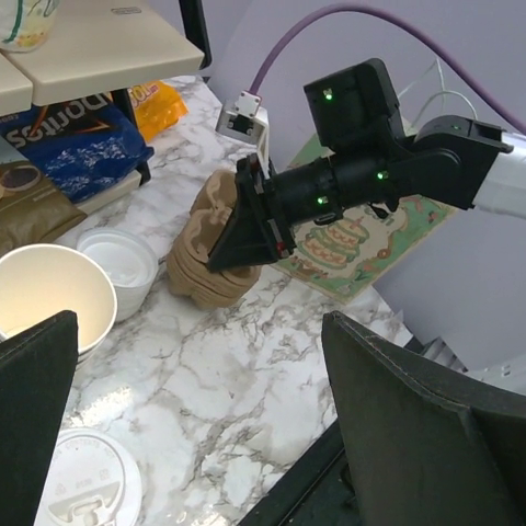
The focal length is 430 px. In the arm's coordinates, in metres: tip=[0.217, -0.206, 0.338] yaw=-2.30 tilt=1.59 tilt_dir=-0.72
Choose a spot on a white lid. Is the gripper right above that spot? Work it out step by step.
White lid: at (94, 481)
Going straight down, the gripper lands at: (67, 474)
Gap right in the image ~ 0.020 m
Gap up in the image ~ -0.001 m
Image right, in the arm's axes = (cos(yaw), sin(yaw)) = (cos(-2.30), sin(-2.30)) = (-0.666, -0.746)
Image up, in the arm's axes = (-sin(yaw), cos(yaw)) = (0.746, -0.666)
Move = gap right * image right + gap up * image up = 0.020 * (-0.666, -0.746) + (-0.001) * (0.746, -0.666) = (-0.014, -0.014) m
New position = tip + move = (0.217, -0.206) + (-0.014, -0.014) = (0.203, -0.220) m
Distance to move = sqrt((-0.014)**2 + (-0.014)**2) = 0.01980 m
Lined up (within 0.02 m)? 0.01980 < 0.02, so yes
